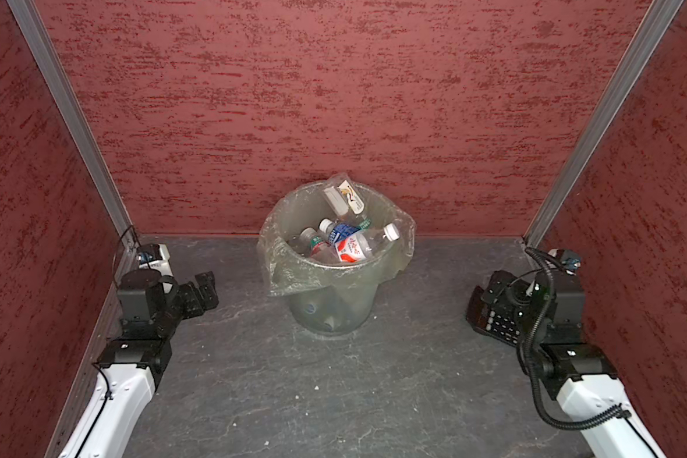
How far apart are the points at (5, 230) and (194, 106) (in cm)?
46.1
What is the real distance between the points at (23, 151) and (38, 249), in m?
0.196
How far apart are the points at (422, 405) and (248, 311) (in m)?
0.475
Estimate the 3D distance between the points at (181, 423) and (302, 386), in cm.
27.0
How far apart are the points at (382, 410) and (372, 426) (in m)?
0.046
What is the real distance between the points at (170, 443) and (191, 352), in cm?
21.3
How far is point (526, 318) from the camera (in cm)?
65.7
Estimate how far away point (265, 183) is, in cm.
112.7
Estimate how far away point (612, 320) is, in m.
0.946
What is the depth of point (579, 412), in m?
0.522
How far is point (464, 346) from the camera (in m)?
1.012
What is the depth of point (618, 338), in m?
0.924
